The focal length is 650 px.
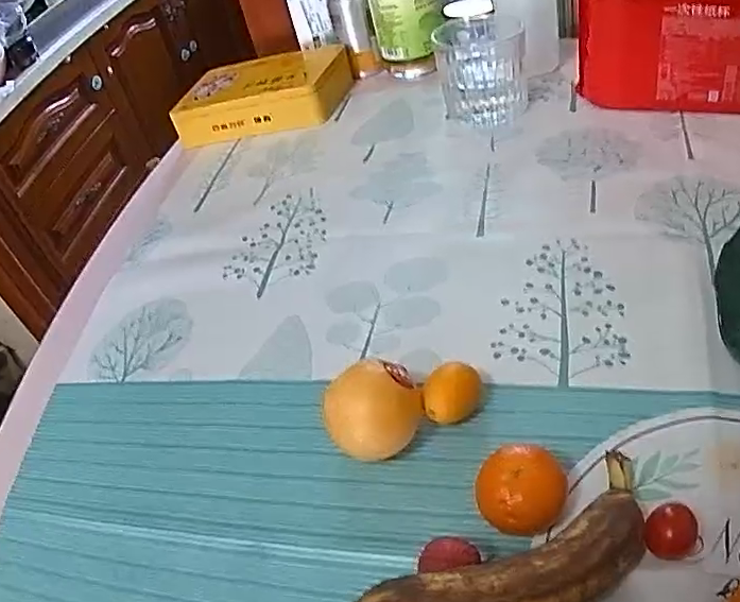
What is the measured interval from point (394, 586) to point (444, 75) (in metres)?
0.472

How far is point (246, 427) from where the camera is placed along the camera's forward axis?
16.12 inches

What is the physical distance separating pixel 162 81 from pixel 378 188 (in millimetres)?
1525

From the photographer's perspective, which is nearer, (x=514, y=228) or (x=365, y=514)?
(x=365, y=514)

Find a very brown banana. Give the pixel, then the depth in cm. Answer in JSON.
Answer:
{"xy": [504, 585], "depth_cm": 25.0}

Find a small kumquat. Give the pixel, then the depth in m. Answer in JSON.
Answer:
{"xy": [453, 391], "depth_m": 0.353}

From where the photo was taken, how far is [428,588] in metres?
0.251

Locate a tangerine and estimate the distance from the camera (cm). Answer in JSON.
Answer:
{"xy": [520, 486], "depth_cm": 29.2}

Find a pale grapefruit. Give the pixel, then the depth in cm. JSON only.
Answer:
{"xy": [372, 410], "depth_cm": 33.8}

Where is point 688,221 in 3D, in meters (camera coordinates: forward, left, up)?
(0.436, -0.225, 0.067)

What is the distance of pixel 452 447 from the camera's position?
0.356m

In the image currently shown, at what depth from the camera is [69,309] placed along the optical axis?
57.7 centimetres

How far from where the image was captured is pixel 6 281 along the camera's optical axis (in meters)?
1.260

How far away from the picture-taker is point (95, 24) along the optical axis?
4.944ft

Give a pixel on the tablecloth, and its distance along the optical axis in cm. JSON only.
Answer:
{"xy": [127, 532], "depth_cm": 38.3}

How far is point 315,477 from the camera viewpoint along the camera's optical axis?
0.368 meters

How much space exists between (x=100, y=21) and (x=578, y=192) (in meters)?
1.527

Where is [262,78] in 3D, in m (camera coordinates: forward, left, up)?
(0.687, 0.127, 0.246)

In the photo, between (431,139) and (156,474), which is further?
(431,139)

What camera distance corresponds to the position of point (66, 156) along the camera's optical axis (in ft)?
4.808

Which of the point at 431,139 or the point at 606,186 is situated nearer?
the point at 606,186

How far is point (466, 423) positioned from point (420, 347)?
0.220 ft
